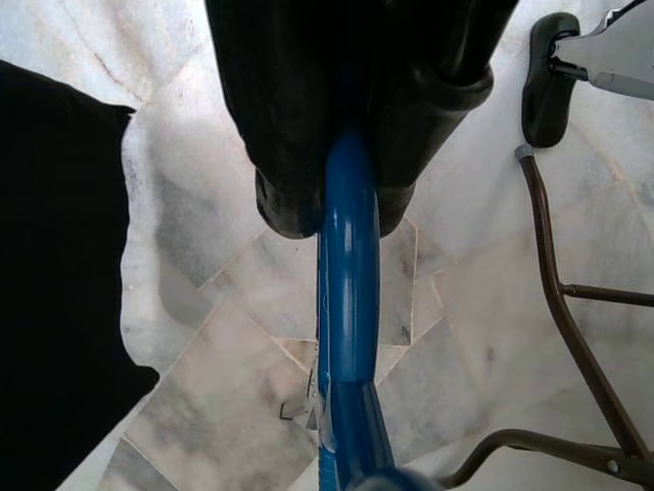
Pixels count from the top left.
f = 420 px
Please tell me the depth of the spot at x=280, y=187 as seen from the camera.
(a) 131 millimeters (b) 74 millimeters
b
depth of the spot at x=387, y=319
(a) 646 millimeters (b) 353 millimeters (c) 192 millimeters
a
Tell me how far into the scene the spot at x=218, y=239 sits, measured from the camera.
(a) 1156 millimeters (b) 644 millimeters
b
